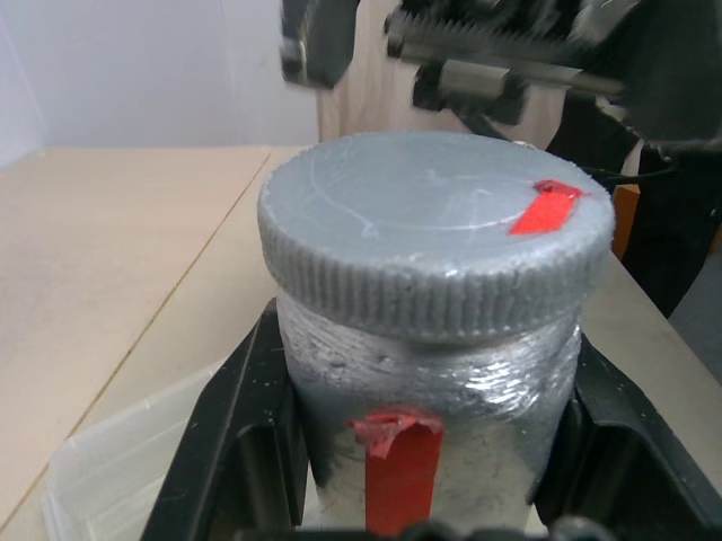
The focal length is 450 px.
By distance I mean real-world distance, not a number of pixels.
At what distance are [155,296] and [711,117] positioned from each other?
36.7 centimetres

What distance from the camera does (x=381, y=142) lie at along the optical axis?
0.239ft

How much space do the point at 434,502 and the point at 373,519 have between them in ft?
0.035

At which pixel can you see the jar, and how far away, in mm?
[434, 435], 57 mm

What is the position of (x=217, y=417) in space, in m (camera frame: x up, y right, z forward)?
(-0.020, -0.020, 0.061)

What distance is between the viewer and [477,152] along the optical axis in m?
0.069

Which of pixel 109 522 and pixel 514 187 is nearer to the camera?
pixel 514 187

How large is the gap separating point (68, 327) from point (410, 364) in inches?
14.33

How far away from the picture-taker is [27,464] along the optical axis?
238 mm

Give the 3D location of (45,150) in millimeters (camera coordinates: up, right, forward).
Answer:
(207, -533, 741)

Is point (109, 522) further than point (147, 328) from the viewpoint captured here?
No

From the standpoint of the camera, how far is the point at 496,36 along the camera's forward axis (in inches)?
3.92

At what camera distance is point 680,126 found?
0.076 meters

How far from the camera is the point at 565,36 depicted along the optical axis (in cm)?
9.5

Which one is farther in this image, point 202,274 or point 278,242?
point 202,274

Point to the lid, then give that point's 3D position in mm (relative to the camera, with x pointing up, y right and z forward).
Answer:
[434, 242], at (3, 8, 51)

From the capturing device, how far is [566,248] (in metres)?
0.051

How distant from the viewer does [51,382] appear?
0.289 meters

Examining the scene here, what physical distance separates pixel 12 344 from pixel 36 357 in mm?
31
